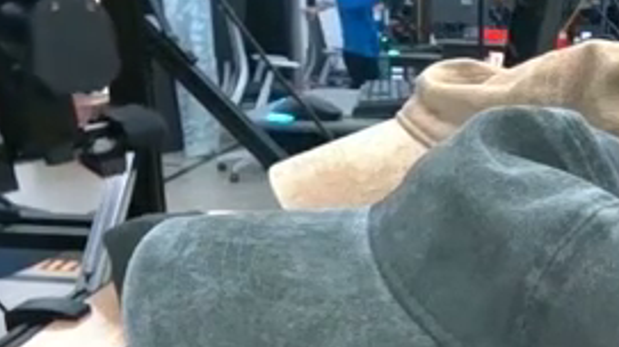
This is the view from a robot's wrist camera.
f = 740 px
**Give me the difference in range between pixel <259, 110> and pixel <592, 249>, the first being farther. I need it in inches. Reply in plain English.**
Around 48.8 inches, I think.

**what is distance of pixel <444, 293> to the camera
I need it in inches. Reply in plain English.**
Roughly 7.8 inches from the viewpoint.

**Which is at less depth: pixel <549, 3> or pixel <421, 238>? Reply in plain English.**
It's pixel <421, 238>.

